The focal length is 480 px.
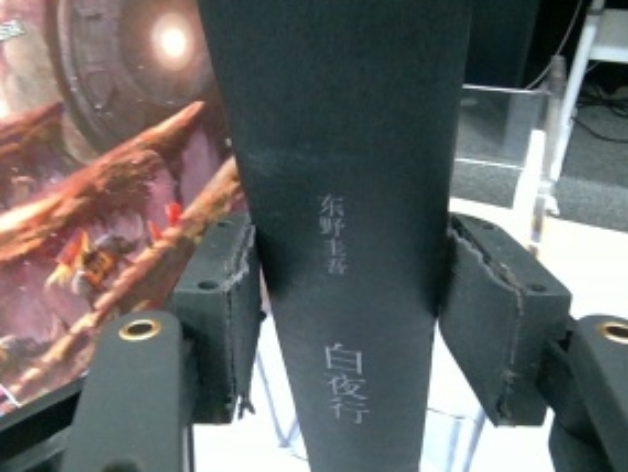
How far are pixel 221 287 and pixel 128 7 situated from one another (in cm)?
15.3

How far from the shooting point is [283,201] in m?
0.083

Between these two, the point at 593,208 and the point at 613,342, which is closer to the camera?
the point at 613,342

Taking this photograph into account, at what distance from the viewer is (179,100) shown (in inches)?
8.14

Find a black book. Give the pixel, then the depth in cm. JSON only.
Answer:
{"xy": [347, 168], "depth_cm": 7.7}

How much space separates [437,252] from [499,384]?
0.085 ft

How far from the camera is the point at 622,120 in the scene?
167.2 cm

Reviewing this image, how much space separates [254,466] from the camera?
8.80 inches

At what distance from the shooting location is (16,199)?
16.0 centimetres

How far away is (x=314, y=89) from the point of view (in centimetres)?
7.0

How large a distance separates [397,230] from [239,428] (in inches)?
7.46

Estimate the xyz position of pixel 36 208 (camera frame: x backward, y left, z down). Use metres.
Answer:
(-0.166, 0.097, -0.010)

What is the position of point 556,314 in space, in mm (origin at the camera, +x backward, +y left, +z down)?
(-72, -37, 12)

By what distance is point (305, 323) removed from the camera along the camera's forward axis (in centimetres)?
9.8

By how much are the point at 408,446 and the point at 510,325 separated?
0.073 m

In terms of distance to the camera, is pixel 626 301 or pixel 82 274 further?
pixel 626 301

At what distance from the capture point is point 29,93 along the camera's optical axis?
0.519 ft

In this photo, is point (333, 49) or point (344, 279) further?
point (344, 279)
